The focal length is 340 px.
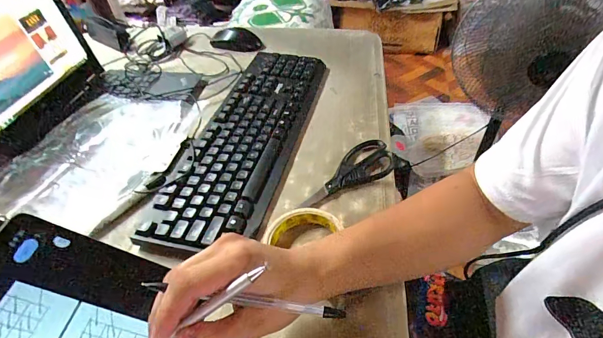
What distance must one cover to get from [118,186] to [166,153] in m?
0.08

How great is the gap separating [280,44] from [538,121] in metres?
0.63

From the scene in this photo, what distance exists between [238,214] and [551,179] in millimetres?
312

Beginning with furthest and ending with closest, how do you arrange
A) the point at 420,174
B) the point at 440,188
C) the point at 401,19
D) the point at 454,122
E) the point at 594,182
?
the point at 401,19, the point at 454,122, the point at 420,174, the point at 440,188, the point at 594,182

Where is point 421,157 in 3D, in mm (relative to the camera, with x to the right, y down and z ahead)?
(554, -55, 1560)

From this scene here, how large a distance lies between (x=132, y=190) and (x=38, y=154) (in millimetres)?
172

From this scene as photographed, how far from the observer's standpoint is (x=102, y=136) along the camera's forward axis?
52.5cm

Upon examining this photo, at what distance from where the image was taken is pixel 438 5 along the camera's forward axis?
2.29m

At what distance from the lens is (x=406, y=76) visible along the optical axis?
96.69 inches

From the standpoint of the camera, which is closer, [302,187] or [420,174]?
[302,187]

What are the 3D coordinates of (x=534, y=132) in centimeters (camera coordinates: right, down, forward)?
(19.8, -3.1, 28.6)

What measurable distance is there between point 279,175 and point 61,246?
0.838 feet

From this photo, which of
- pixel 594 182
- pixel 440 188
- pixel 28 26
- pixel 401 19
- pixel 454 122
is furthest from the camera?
pixel 401 19

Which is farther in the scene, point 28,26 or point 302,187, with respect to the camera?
point 28,26

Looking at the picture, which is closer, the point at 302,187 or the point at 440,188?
the point at 440,188

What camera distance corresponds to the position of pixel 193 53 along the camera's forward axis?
762mm

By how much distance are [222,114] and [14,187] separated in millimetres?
286

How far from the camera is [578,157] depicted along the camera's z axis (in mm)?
257

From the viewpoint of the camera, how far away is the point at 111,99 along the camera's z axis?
613 mm

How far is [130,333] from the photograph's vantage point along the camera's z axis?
0.27 meters

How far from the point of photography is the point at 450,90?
2.06m

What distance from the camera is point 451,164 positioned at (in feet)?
4.81

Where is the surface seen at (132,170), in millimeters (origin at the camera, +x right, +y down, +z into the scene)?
(-235, 2, 486)
